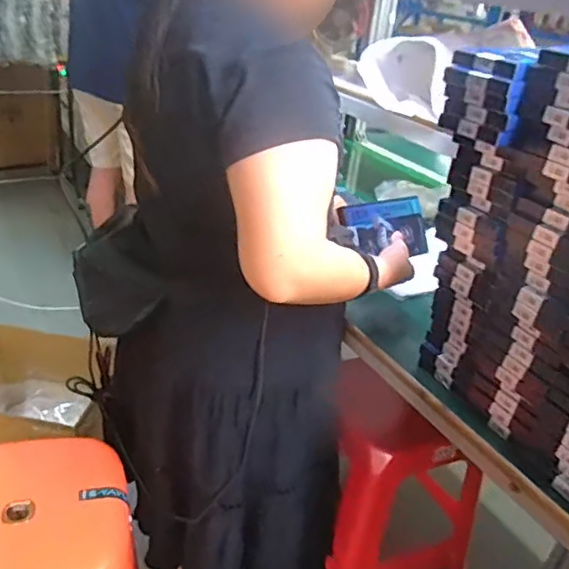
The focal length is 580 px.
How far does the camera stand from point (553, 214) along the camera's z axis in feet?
2.011

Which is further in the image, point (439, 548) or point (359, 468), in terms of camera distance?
point (439, 548)

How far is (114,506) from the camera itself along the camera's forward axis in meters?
0.853

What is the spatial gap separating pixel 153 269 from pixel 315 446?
1.172 ft

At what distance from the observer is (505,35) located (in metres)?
1.142

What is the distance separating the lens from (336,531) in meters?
1.101

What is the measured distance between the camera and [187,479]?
2.774 ft

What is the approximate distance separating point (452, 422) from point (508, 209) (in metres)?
0.268

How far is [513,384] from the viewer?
2.151 ft

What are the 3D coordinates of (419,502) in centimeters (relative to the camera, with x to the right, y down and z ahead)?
(30.4, 49.2, 130.5)

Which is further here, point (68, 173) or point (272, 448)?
point (68, 173)

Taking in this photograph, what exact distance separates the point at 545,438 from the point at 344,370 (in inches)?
17.95

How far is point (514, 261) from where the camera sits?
64.5cm

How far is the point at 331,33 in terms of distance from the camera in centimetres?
144.0

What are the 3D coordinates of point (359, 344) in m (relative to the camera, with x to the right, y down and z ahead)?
(0.111, 0.089, 0.850)

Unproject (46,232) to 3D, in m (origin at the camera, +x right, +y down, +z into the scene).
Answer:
(-1.134, -0.246, 2.731)

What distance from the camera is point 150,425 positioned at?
2.849ft

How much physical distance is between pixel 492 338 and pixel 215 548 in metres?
0.498

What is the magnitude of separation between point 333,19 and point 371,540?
117.8cm

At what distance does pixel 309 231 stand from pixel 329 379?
28.0 centimetres

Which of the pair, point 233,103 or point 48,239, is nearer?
point 233,103

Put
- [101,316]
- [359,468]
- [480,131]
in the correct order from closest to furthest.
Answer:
[480,131]
[101,316]
[359,468]

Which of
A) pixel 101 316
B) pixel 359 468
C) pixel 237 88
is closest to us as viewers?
pixel 237 88
